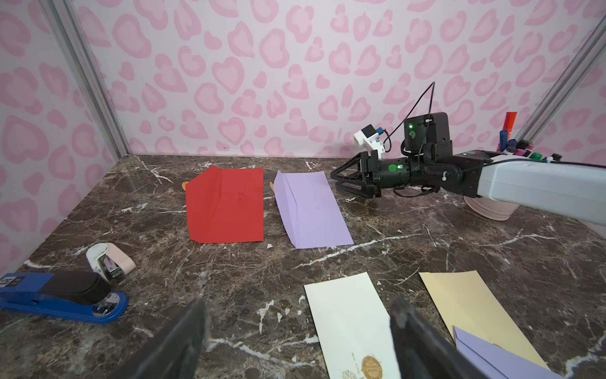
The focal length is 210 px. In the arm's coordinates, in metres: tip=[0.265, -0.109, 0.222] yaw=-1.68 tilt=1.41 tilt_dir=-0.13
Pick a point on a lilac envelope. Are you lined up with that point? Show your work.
Lilac envelope: pixel (311, 209)
Spot straight below the gripper: below the picture
Offset right in the picture ≈ 0.059 m
Offset up in the picture ≈ 0.289 m
Picture right, in the arm's axes = (cos(yaw), sin(yaw)) = (cos(-1.68), sin(-1.68)) = (-0.109, -0.994)
Picture up, in the arm's axes = (-sin(yaw), cos(yaw)) = (0.994, -0.109)
Move = offset right · picture right + offset up · picture up = 0.059 · (-0.109, -0.994) + 0.289 · (0.994, -0.109) = (0.281, -0.090) m
Goal = tip + move = (0.265, -0.109) + (0.281, -0.090) = (0.546, -0.199) m
Length of the move = √(0.281² + (-0.090)²) = 0.295 m
Lined up (within 0.02 m)? 0.295 ≥ 0.02, so no
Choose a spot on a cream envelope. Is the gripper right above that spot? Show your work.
Cream envelope: pixel (347, 318)
Spot straight below the gripper: below the picture
Offset right in the picture ≈ 0.100 m
Offset up in the picture ≈ 0.091 m
Picture right, in the arm's axes = (cos(yaw), sin(yaw)) = (cos(-1.68), sin(-1.68)) = (-0.109, -0.994)
Picture up, in the arm's axes = (-sin(yaw), cos(yaw)) = (0.994, -0.109)
Move = offset right · picture right + offset up · picture up = 0.100 · (-0.109, -0.994) + 0.091 · (0.994, -0.109) = (0.080, -0.109) m
Goal = tip + move = (0.265, -0.109) + (0.080, -0.109) = (0.345, -0.218) m
Length of the move = √(0.080² + (-0.109)²) = 0.135 m
Lined up (within 0.02 m)? 0.135 ≥ 0.02, so no
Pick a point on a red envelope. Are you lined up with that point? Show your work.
Red envelope: pixel (226, 206)
Spot straight below the gripper: below the picture
Offset right in the picture ≈ -0.115 m
Offset up in the picture ≈ 0.281 m
Picture right, in the arm's axes = (cos(yaw), sin(yaw)) = (cos(-1.68), sin(-1.68)) = (-0.109, -0.994)
Picture up, in the arm's axes = (-sin(yaw), cos(yaw)) = (0.994, -0.109)
Move = offset right · picture right + offset up · picture up = -0.115 · (-0.109, -0.994) + 0.281 · (0.994, -0.109) = (0.292, 0.084) m
Goal = tip + move = (0.265, -0.109) + (0.292, 0.084) = (0.557, -0.025) m
Length of the move = √(0.292² + 0.084²) = 0.304 m
Lined up (within 0.02 m)? 0.304 ≥ 0.02, so no
